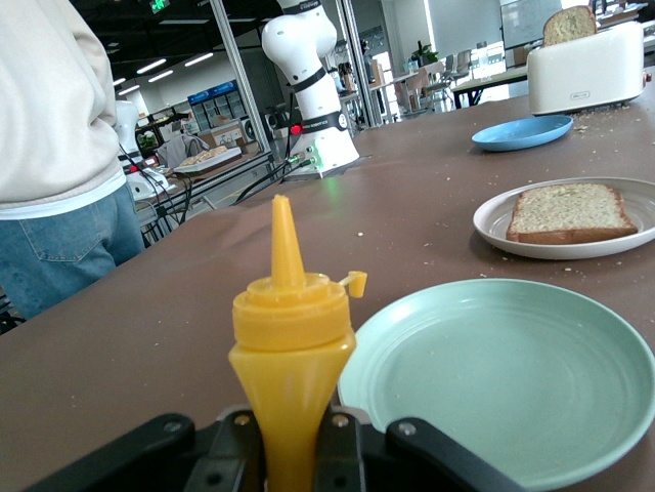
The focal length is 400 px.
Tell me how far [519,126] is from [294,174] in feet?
1.924

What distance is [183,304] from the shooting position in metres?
0.548

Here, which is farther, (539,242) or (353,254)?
(353,254)

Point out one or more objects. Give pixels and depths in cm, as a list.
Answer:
- toast [569,211]: 43.4 cm
- green plate [511,375]: 27.4 cm
- beige plate [490,219]: 49.7 cm

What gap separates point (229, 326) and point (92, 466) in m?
0.366

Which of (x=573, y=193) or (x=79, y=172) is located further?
(x=79, y=172)

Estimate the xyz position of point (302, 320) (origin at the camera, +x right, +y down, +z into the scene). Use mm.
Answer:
(-8, 20, 111)

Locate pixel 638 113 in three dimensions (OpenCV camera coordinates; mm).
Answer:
(633, -276, 807)

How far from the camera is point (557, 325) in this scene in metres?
0.297

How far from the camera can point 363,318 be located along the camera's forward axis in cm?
39.9

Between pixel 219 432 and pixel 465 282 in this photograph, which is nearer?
pixel 219 432

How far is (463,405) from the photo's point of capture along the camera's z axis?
0.861 ft

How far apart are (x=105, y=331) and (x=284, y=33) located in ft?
2.408

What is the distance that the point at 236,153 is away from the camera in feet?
6.812

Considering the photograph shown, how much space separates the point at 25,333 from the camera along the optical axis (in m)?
0.613

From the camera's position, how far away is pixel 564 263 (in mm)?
390

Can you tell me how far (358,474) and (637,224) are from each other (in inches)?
17.63

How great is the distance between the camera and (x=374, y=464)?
0.341 ft
